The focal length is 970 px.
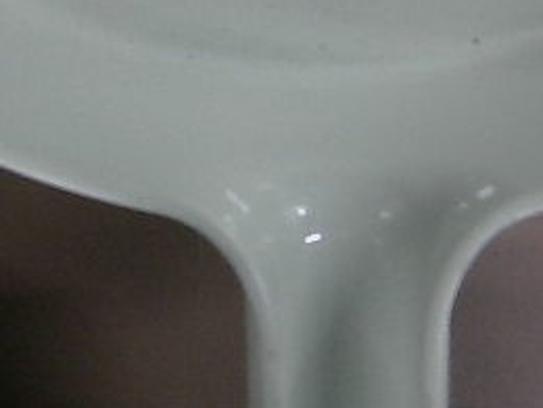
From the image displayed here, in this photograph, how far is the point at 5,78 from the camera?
177 mm

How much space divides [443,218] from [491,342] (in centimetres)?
9.4

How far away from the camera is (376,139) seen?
0.583 feet

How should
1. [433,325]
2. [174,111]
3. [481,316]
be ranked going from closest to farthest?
[433,325], [174,111], [481,316]

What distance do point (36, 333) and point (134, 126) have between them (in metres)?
0.082

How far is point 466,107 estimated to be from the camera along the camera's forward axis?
0.606 feet

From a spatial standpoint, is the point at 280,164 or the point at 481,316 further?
the point at 481,316

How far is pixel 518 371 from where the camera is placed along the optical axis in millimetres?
246

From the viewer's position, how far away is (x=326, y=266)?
0.516 ft

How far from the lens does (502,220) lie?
155 mm

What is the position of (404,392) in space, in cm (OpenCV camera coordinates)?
(2.0, 2.8, 14.7)

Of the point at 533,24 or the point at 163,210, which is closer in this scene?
the point at 163,210

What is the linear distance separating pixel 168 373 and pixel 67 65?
0.087 metres

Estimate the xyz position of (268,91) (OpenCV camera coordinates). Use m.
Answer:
(-0.001, -0.023, 0.196)

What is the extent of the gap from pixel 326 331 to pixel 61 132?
5.7cm

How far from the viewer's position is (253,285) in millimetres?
154

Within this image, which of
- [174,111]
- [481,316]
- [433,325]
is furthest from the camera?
[481,316]

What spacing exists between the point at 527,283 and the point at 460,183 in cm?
8.4

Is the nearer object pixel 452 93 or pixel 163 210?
pixel 163 210

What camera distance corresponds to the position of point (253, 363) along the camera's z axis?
15.3 centimetres

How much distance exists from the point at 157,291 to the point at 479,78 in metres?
0.092

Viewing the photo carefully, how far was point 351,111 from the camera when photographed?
0.615ft

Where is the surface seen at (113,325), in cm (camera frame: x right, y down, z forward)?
(-3.8, 2.9, 23.7)
